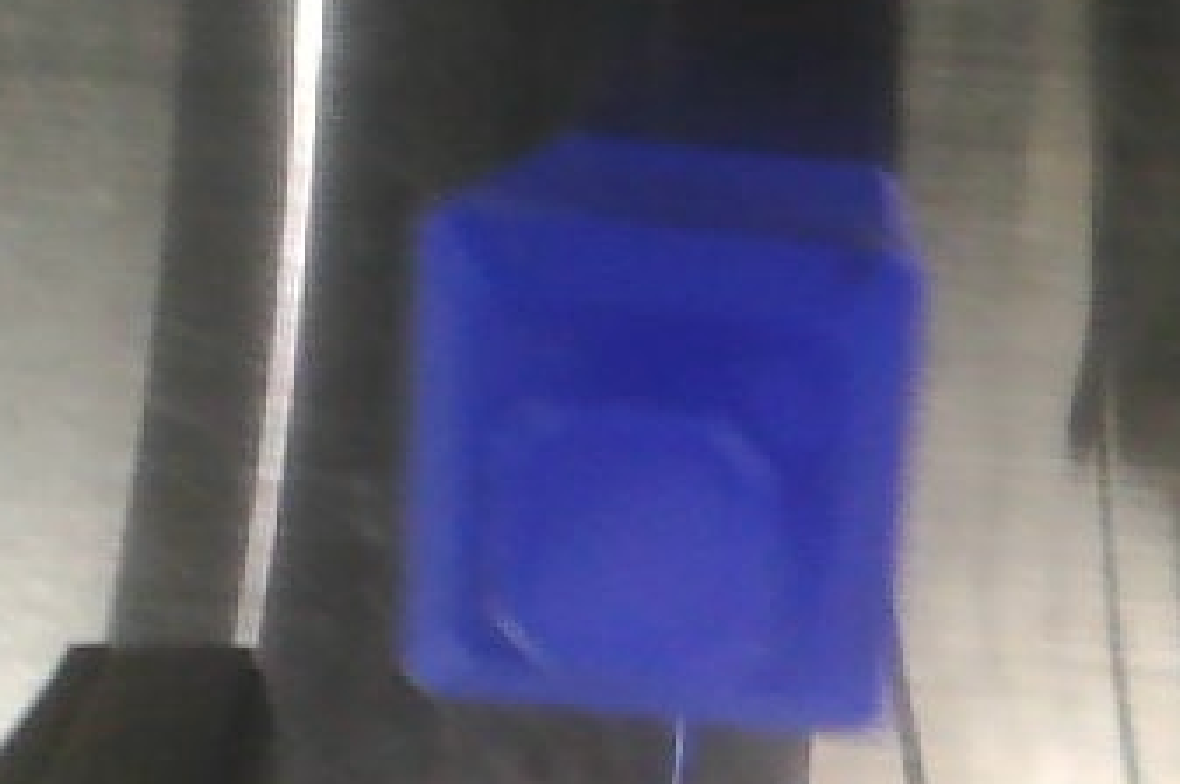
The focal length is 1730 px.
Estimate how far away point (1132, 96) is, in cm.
21.7
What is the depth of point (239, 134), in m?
0.225
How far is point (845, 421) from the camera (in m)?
0.151
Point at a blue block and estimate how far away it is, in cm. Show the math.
Position in the image: (667, 337)
Edge pixels: (416, 407), (904, 454)
Span in the image = sqrt((904 - 416)**2 + (454 - 407)**2) = 490 px
True span ~ 4.3 cm
Distance from the camera = focal length * true span / span in the image = 1730 * 4.3 / 490 = 15.2 cm
